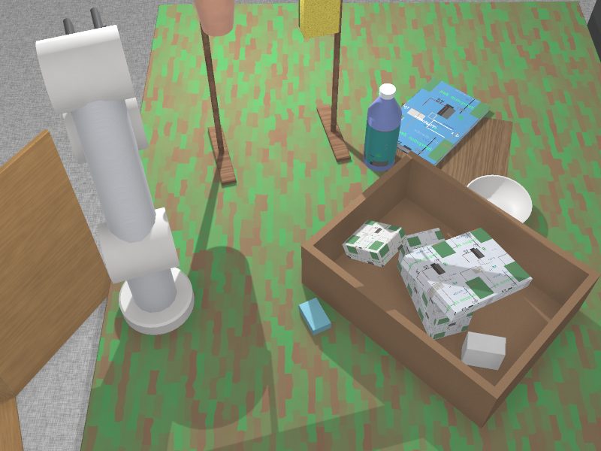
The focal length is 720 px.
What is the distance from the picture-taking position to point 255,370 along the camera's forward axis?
1.222 metres

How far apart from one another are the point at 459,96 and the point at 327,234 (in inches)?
21.53

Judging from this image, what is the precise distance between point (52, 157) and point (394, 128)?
3.044 ft

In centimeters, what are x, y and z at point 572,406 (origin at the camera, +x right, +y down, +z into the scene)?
(44.8, 29.7, 118.2)

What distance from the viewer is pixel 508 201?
1424mm

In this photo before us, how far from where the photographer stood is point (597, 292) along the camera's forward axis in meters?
1.308

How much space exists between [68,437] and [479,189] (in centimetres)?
140.8

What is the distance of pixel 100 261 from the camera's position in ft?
7.349

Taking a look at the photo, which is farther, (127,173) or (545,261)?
(545,261)

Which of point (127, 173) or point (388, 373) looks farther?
point (388, 373)

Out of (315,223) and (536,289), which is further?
(315,223)

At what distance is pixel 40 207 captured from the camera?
1879mm

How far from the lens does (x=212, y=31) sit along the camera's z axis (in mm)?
1219

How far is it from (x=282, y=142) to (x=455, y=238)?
0.461 m

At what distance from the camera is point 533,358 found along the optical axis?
1.136 m

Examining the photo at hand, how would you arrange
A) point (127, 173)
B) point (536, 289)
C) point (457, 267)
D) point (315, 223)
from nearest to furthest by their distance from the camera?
point (127, 173)
point (457, 267)
point (536, 289)
point (315, 223)

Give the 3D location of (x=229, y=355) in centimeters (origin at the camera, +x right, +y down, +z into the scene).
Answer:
(-12.2, 22.3, 123.9)

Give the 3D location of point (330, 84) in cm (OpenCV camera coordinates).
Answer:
(6.9, -32.0, 163.4)

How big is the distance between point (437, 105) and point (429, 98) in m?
0.026

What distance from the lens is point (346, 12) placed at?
178.6 centimetres

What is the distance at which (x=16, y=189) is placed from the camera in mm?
1771

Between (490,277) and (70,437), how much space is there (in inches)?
56.41

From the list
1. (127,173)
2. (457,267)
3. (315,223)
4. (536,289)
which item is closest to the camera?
(127,173)
